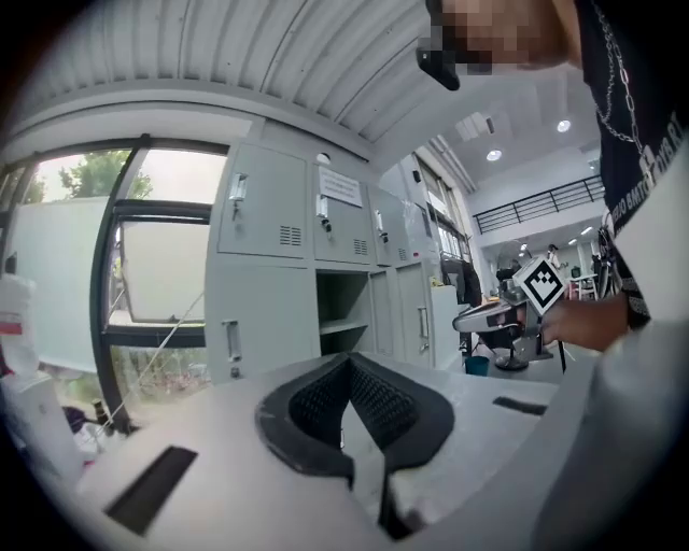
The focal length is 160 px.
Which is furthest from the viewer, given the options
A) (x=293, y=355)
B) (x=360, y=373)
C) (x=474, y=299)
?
(x=474, y=299)

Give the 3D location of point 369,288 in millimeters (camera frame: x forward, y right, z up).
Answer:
(687, 103, -62)

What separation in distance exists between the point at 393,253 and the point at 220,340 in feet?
2.513

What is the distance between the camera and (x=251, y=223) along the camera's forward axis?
1.414 feet

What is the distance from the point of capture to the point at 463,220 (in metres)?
4.701

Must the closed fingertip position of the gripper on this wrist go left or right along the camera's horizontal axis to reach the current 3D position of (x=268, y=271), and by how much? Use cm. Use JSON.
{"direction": "left", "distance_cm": 23.0}

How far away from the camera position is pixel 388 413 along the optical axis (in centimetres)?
6.3

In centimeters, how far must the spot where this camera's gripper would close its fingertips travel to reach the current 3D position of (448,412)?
7.3

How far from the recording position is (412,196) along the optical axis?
6.890ft

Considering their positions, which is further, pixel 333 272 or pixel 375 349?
pixel 375 349

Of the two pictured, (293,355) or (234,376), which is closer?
(234,376)

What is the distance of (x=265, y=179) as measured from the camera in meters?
0.472

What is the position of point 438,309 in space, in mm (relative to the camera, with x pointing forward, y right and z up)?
(878, 551, -208)

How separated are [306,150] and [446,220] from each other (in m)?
3.618

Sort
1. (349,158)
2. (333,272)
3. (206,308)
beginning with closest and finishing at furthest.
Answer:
(206,308) < (333,272) < (349,158)

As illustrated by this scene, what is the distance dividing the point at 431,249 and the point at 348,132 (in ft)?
5.692

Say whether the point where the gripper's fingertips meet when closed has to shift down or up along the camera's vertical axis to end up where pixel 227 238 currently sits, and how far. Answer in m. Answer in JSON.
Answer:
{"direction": "up", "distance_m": 0.153}

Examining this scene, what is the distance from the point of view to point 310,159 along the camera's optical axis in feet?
1.953

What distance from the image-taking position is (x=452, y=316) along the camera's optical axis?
39.54 inches

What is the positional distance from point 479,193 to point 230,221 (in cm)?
769.7

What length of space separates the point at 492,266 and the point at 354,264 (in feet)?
20.995

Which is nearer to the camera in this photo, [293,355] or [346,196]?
[293,355]

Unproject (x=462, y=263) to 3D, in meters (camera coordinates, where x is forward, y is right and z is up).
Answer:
(2.035, 1.669, 0.162)

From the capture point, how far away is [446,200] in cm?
436.0

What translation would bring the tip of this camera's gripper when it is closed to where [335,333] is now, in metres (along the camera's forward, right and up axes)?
(0.814, -0.069, -0.293)

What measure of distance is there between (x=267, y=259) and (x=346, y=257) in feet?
0.935

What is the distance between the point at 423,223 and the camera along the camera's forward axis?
125.1 centimetres
